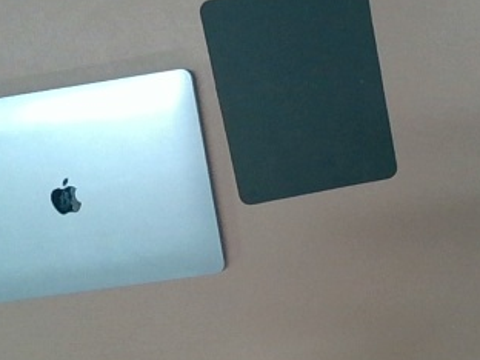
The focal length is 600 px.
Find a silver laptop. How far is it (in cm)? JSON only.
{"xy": [60, 191], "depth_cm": 61.4}
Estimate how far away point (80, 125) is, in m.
0.60
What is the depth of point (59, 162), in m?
0.61
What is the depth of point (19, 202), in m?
0.62
